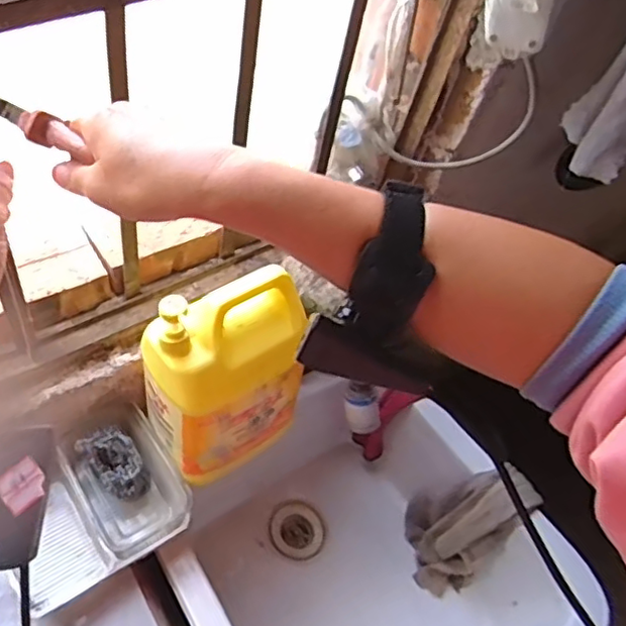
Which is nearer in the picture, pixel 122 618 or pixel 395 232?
pixel 395 232

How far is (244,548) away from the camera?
0.972 metres

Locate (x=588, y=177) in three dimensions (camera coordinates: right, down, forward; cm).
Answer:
(32.8, -16.7, 78.7)

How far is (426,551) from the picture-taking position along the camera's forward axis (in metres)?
0.996

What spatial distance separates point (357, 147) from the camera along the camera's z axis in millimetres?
805

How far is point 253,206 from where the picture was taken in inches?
12.26

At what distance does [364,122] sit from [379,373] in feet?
1.715

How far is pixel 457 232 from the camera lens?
1.039ft

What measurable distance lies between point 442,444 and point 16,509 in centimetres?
72.0

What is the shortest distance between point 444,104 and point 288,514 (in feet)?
2.176

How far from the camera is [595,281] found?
0.318 meters

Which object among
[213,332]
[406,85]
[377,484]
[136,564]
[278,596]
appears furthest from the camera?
[377,484]

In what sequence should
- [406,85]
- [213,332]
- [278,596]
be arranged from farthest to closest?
[278,596] > [406,85] > [213,332]

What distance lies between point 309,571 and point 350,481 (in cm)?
15.3

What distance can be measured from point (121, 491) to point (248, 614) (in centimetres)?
29.9

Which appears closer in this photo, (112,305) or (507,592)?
(112,305)

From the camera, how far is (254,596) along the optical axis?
3.095 ft

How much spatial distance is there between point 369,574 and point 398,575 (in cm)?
4.2

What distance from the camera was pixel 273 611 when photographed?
939mm

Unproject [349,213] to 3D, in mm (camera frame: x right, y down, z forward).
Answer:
(18, -50, 313)

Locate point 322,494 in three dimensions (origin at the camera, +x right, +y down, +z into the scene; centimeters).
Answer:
(1.0, 28.8, 105.8)

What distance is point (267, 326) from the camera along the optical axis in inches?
27.99

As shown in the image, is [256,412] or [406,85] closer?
[256,412]
